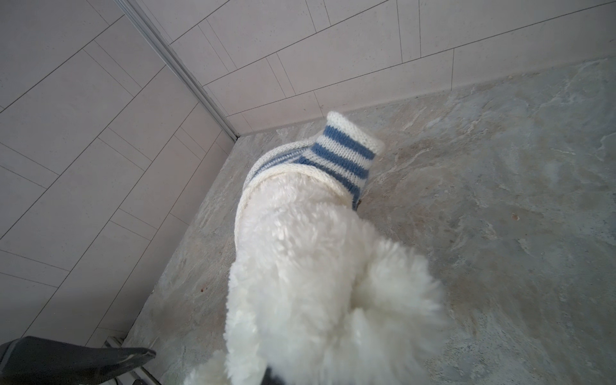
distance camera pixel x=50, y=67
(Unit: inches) Roughly 19.7 inches from the viewpoint.
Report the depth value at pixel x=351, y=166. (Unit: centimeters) Somewhere near 15.7 centimeters.
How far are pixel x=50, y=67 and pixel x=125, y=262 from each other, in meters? Roughly 0.473 meters in a straight line.
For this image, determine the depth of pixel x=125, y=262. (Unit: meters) It's about 0.621 meters away.
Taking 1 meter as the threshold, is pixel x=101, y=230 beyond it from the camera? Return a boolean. false
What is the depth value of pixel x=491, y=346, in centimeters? Roughly 25.7 centimeters.
